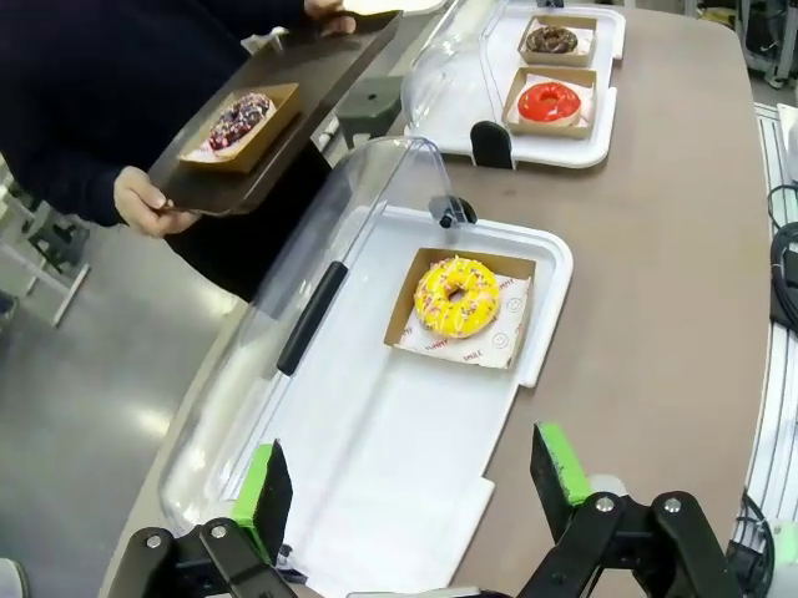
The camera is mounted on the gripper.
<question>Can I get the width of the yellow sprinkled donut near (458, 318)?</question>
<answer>The yellow sprinkled donut near (458, 318): about 9.1 centimeters.</answer>
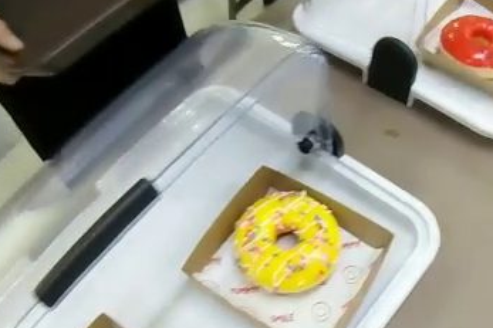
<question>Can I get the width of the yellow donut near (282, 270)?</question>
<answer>The yellow donut near (282, 270): about 9.0 centimeters.</answer>
